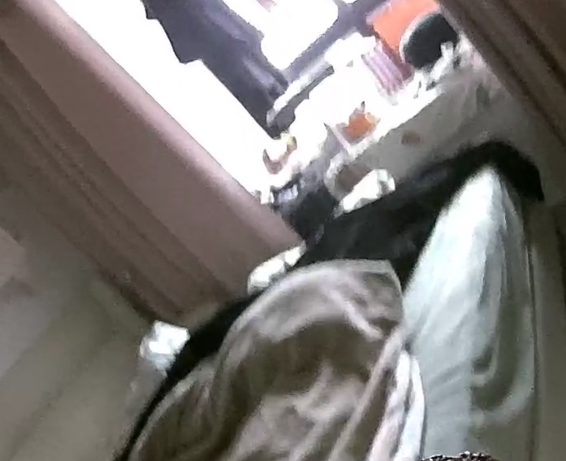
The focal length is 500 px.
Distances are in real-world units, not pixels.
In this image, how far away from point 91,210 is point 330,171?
118.7 centimetres

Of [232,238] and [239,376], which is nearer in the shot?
[239,376]

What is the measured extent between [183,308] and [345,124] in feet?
3.800

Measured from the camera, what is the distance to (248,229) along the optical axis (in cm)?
204.7

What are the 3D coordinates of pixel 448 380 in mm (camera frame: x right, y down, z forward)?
(209, 187, 588)

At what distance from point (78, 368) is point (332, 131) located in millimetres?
1603

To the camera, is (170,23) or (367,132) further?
(170,23)

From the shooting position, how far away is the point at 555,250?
1267mm

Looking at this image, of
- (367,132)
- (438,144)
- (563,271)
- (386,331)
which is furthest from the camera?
(367,132)

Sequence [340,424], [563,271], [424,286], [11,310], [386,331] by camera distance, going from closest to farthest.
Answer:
[340,424]
[386,331]
[424,286]
[563,271]
[11,310]

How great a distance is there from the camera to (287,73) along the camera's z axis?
247.1cm

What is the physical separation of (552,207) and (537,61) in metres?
0.551

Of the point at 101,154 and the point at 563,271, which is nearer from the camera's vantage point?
the point at 563,271

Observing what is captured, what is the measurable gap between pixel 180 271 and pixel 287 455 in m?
1.812

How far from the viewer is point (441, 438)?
1.640 feet

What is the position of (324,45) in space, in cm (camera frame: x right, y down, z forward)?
(17.3, -100.7, 259.2)

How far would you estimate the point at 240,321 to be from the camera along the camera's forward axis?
85.1 cm

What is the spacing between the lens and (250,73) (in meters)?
2.232

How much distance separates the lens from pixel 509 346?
0.696 metres

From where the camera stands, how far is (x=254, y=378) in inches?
30.10

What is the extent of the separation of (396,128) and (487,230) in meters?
0.883

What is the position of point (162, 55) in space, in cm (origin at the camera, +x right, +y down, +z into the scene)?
(-61.8, -88.1, 234.3)

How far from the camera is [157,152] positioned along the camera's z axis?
2034 millimetres
